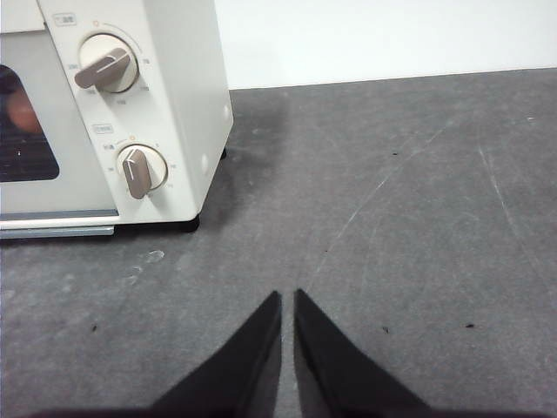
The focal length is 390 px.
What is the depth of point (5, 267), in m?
0.33
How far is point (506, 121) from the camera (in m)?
0.50
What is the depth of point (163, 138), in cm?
27.7
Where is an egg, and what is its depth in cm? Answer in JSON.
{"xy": [22, 115], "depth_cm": 27.7}
